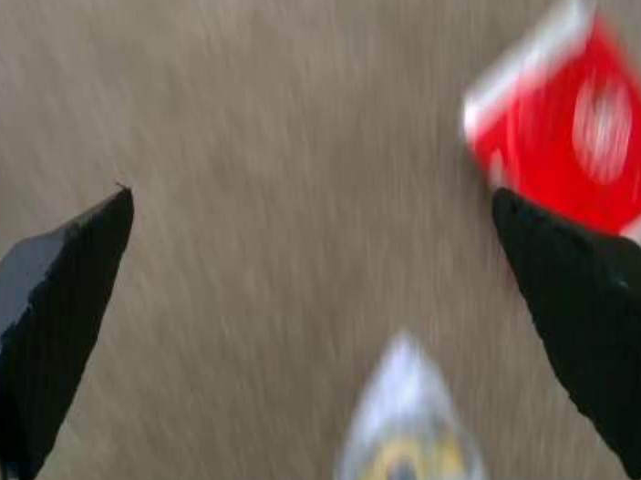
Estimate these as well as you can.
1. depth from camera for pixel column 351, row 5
34.4 cm.
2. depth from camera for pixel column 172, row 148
29.0 cm.
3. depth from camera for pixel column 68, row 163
28.0 cm.
